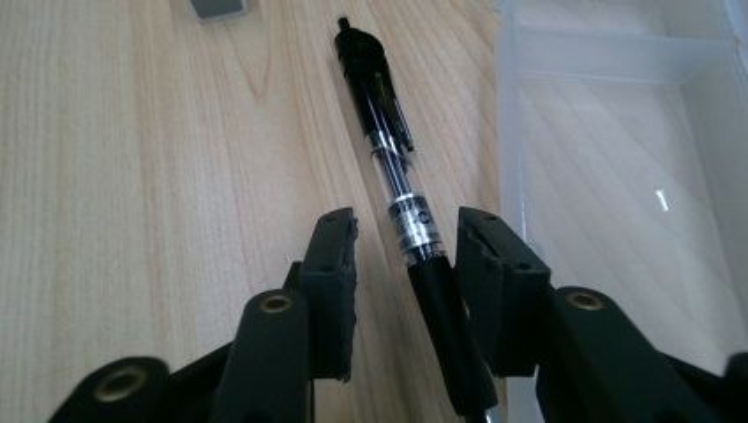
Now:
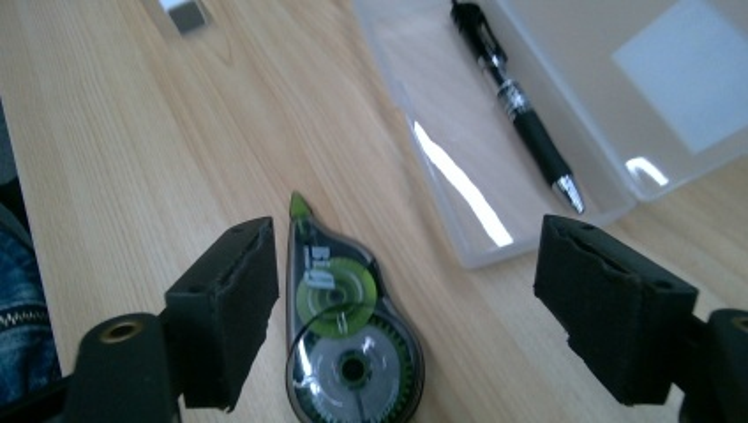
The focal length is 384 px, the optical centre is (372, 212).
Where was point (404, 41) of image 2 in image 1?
[561, 145]
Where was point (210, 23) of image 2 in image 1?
[251, 11]
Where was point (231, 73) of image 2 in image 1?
[259, 115]
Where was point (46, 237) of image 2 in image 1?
out of view
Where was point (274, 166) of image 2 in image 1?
hidden
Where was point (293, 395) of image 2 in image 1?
out of view
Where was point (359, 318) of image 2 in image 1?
out of view
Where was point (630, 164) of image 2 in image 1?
out of view
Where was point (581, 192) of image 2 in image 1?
out of view
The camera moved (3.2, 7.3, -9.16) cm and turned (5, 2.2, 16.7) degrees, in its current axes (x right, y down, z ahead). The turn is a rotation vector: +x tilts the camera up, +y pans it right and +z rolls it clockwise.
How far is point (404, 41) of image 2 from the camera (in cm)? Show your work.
Match in image 1: (561, 145)
Lens distortion: small
Without the rotation = (561, 145) rotated by (-5, -2.2, -16.7) degrees = (519, 132)
Shift in x = 519 - 404 = 115 px
Pixels from centre = 519 - 372 = 147 px
Depth = (focal length · move right - pixels from centre · move ahead) / shift = (384 · 3.2 - 147 · (-9.16)) / 115 = (1228.8 - (-1346.52)) / 115 = 2575.32 / 115 = 22.4 cm
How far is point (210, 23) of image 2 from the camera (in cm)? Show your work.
Match in image 1: (251, 11)
Lens distortion: small
Without the rotation = (251, 11) rotated by (-5, -2.2, -16.7) degrees = (192, 92)
Shift in y = 92 - 23 = 69 px
Pixels from centre = 92 - 212 = -120 px
Depth = (focal length · move down - pixels from centre · move ahead) / shift = (384 · 7.3 - (-120) · (-9.16)) / 69 = (2803.2 - 1099.2) / 69 = 1704 / 69 = 24.7 cm
